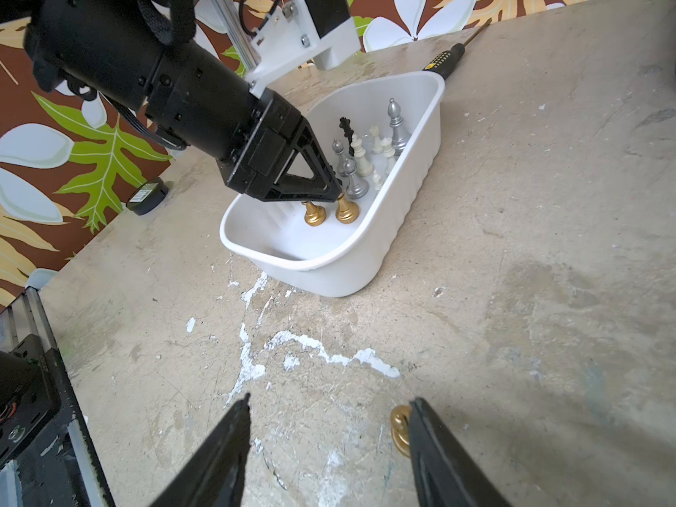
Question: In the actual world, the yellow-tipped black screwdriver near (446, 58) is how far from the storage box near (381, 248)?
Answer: 12.0 inches

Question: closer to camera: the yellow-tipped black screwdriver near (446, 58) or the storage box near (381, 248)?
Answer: the storage box

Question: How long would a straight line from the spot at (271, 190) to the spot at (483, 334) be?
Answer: 7.1 inches

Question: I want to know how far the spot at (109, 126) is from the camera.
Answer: 23.2 inches

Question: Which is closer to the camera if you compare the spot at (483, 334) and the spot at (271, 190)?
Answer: the spot at (483, 334)

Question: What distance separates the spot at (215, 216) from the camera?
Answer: 16.9 inches

